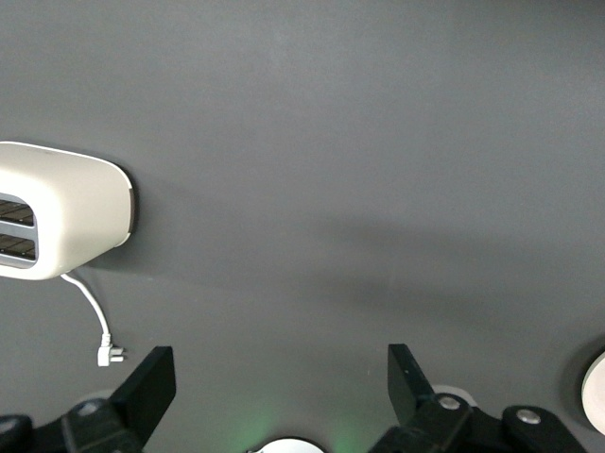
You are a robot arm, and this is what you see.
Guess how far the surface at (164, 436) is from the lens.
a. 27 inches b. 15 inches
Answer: a
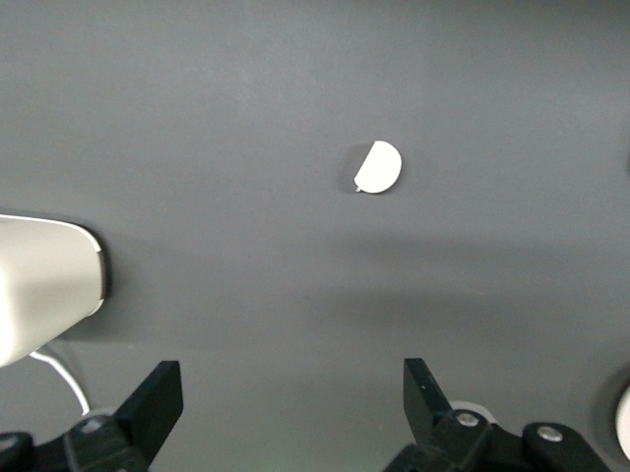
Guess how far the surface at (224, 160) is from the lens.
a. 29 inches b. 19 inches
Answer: b
